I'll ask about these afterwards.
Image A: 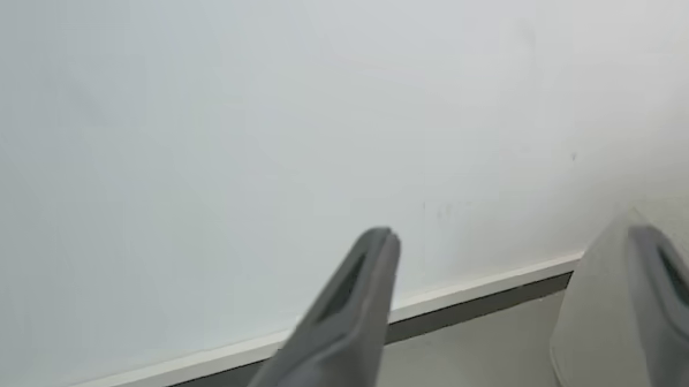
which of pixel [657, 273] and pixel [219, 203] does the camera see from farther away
Pixel [219, 203]
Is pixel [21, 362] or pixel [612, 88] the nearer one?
Pixel [21, 362]
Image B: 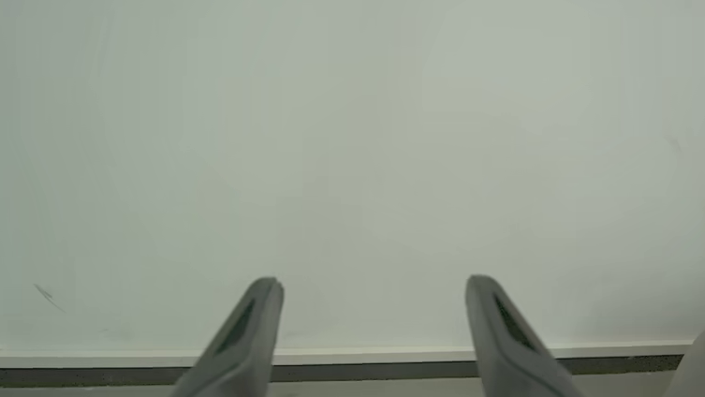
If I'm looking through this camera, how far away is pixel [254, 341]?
3.3in
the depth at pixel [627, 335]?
30.7in
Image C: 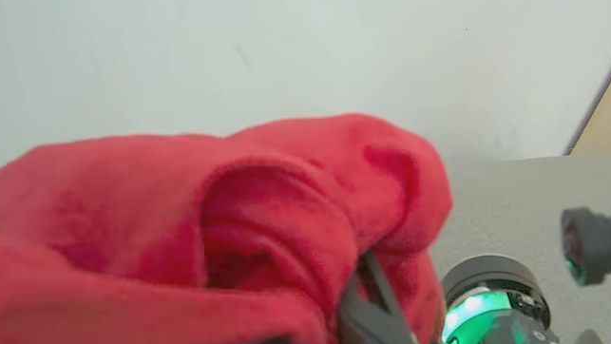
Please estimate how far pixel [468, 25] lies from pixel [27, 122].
34.5in
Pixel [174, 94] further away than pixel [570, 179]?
No
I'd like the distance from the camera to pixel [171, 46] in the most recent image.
26.1in
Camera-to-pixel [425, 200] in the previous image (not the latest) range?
25.8in
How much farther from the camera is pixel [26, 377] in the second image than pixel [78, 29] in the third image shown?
4.3in
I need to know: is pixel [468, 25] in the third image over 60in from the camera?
No
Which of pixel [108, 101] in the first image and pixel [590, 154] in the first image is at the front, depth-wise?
Pixel [108, 101] in the first image
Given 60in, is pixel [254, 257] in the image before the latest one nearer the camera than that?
Yes
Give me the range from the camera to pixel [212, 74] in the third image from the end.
21.1in
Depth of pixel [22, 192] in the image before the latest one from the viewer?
23.9in
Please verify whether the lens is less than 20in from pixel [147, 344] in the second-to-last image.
No
